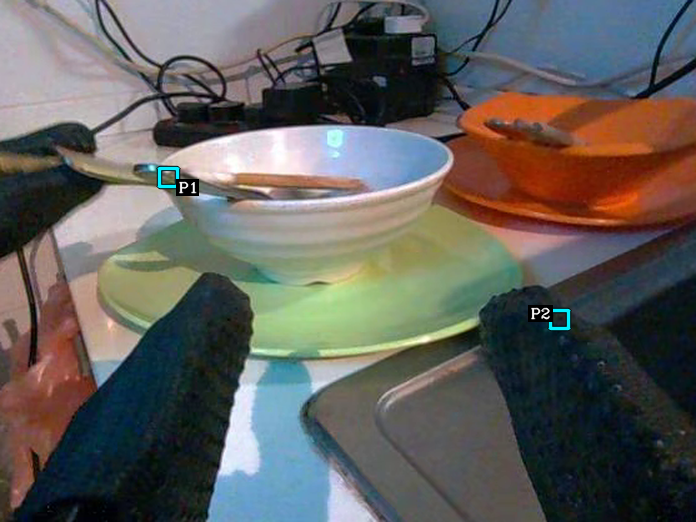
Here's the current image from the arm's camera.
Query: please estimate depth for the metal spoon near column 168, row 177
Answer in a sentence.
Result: It's about 19.2 centimeters away.
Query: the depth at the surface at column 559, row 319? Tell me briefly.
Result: Roughly 8.2 centimeters from the viewpoint.
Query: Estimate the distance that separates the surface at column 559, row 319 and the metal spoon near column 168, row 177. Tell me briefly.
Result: Roughly 15.7 centimeters.
